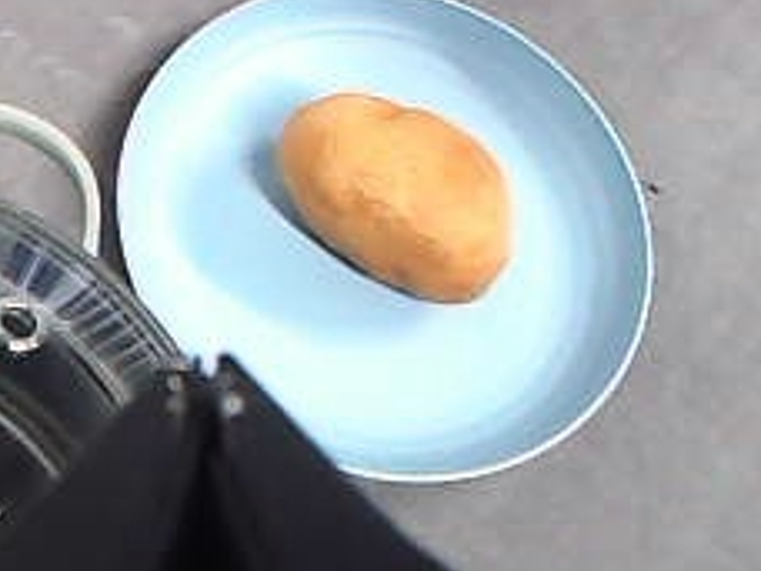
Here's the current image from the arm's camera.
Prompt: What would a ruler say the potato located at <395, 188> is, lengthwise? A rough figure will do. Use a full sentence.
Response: From one end to the other, the potato located at <395, 188> is roughly 0.09 m.

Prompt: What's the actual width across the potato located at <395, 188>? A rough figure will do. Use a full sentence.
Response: The potato located at <395, 188> has a width of 0.06 m.

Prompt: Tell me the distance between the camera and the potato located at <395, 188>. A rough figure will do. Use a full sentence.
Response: The range from the camera to the potato located at <395, 188> is 0.53 m.

